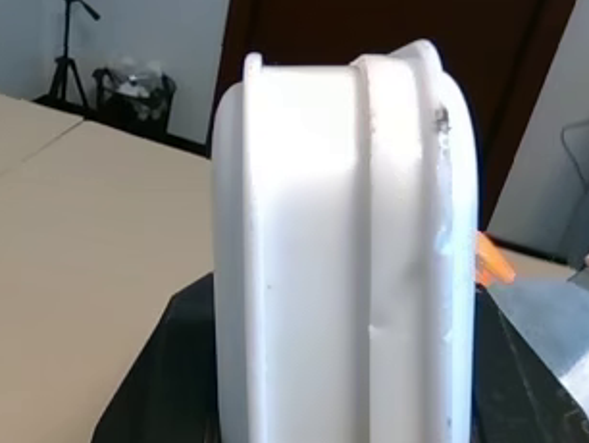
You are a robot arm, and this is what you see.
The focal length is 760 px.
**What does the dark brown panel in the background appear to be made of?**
The dark brown panel appears to be made of wood.

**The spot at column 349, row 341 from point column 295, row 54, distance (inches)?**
Approx. 91.0 inches.

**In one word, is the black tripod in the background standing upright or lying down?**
Upright

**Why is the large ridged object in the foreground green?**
It is white, not green.

